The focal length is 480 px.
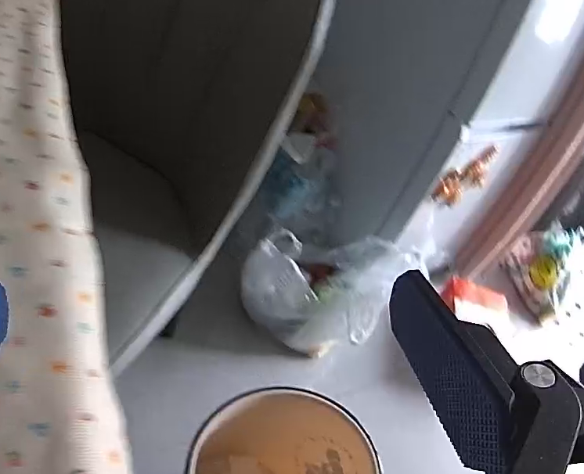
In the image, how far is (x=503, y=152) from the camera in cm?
105.8

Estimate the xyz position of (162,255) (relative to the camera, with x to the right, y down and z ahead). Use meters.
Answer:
(-0.172, 0.027, 0.631)

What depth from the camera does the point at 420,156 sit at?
99.1 cm

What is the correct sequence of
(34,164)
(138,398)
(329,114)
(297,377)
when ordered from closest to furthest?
(34,164), (138,398), (297,377), (329,114)

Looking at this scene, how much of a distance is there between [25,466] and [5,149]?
20.5 centimetres

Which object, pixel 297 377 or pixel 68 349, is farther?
pixel 297 377

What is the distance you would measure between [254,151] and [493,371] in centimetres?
51.9

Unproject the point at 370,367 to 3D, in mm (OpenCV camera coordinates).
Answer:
(203, 328, 1171)

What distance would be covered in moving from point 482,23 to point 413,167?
342 millimetres

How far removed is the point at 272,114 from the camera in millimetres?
551

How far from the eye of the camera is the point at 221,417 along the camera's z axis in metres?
0.55

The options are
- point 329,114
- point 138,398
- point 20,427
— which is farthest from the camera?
point 329,114

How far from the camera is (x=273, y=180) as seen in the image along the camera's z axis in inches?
41.70

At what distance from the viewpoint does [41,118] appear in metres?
0.30

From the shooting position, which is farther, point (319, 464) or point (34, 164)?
point (319, 464)

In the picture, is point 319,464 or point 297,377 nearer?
point 319,464

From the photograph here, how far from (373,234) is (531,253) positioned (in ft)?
2.46

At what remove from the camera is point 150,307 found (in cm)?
57.4

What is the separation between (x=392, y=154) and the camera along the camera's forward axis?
3.464 feet

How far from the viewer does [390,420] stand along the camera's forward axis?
1.08 m

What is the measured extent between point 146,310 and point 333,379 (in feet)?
2.15

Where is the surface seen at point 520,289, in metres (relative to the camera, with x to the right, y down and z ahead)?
(0.783, 0.208, 1.511)

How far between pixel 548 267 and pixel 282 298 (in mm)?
989
